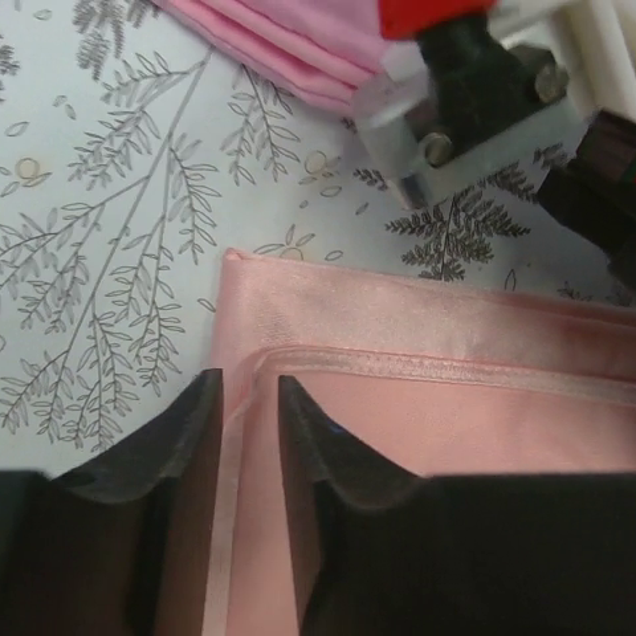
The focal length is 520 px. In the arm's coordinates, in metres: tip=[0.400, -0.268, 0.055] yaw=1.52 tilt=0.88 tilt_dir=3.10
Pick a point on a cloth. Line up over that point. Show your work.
Cloth: pixel (453, 378)
Where the gripper would land: (250, 377)
Error right in the picture: about 0.068 m
Error up in the picture: about 0.000 m
Picture right, in the arm's axes = (cos(yaw), sin(yaw)) = (cos(1.52), sin(1.52)) = (0.051, 0.999)
Picture up, in the arm's axes = (-sin(yaw), cos(yaw)) = (-0.999, 0.051)
Move = error right * picture right + error up * picture up = 0.068 * (0.051, 0.999) + 0.000 * (-0.999, 0.051) = (0.003, 0.068) m
New position = tip + move = (0.400, -0.268) + (0.003, 0.068) = (0.403, -0.200) m
Distance to move = sqrt(0.003^2 + 0.068^2) = 0.068 m
Lined up before moving (within 0.02 m)? 0.068 >= 0.02, so no
